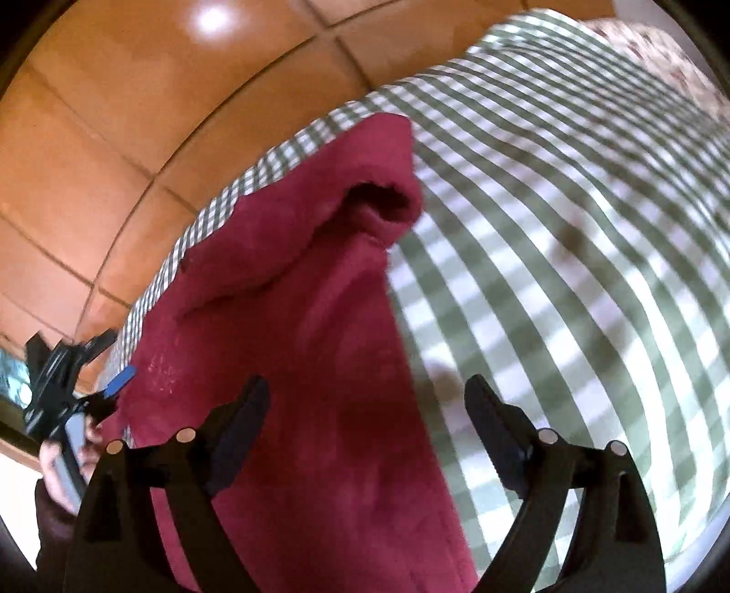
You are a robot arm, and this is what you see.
point column 450, row 240 camera range (centimeters)	16.3
real distance the green-checked cloth at column 570, row 227 to point column 497, row 297 (centimeters)	6.1
the green-checked cloth at column 570, row 227/point column 527, row 503 closer to camera	point column 527, row 503
farther item, point column 436, row 175 vs point column 533, row 175	point column 436, row 175
point column 299, row 478 range from camera (centimeters)	13.3
range delta point column 363, row 87 minus point column 497, row 297 (centimeters)	22.7
